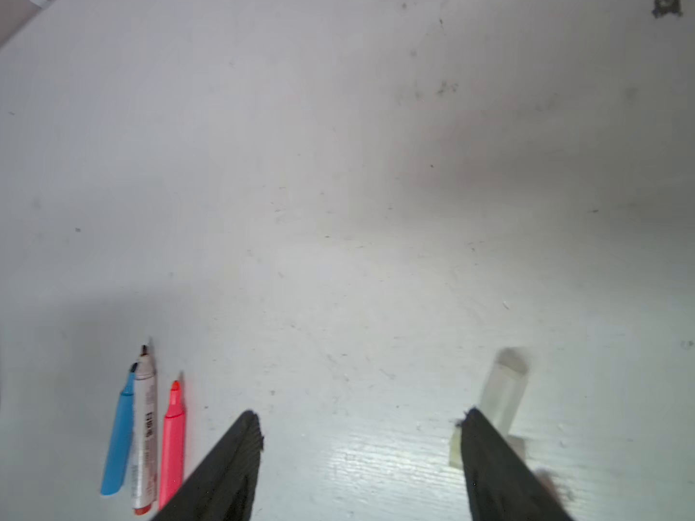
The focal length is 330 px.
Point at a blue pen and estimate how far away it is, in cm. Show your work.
Pixel: (119, 445)
Endpoints: (110, 495), (136, 363)
Size in the image = √((136 − 110)² + (495 − 363)²) = 135 px
Actual size ≈ 11.9 cm
Distance from the camera = focal length × actual size / size in the image = 330 × 11.9 / 135 = 29.1 cm
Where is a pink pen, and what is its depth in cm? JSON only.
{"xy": [174, 420], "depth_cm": 26.3}
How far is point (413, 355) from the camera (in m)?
0.190
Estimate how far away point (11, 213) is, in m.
0.414
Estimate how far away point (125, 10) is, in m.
0.317
